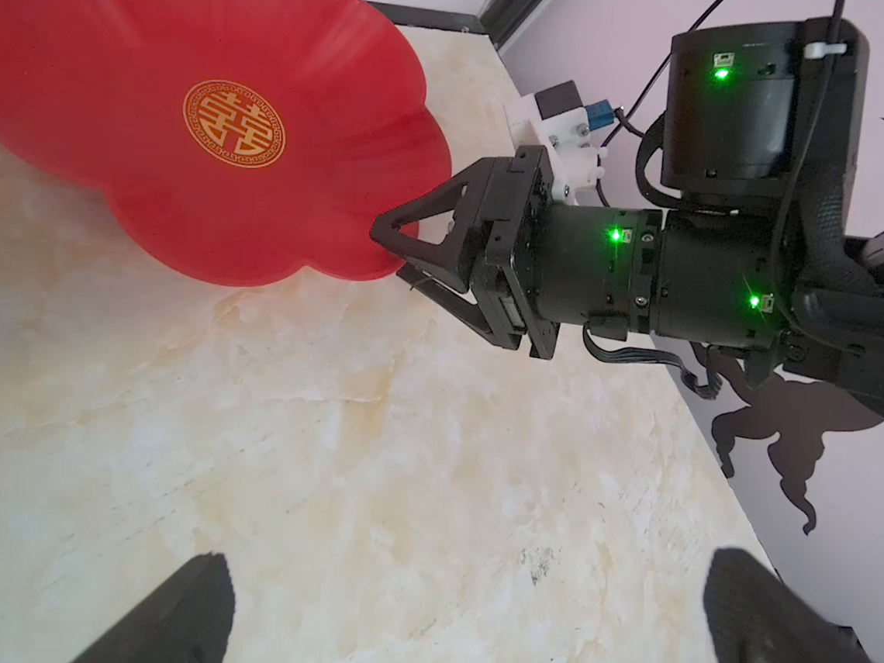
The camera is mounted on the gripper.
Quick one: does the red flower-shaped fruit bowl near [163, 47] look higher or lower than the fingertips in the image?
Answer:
The red flower-shaped fruit bowl near [163, 47] is higher in the image.
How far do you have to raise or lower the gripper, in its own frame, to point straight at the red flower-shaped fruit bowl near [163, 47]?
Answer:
Shift 69 mm up.
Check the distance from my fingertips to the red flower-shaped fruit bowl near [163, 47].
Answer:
Looks like 334 mm.
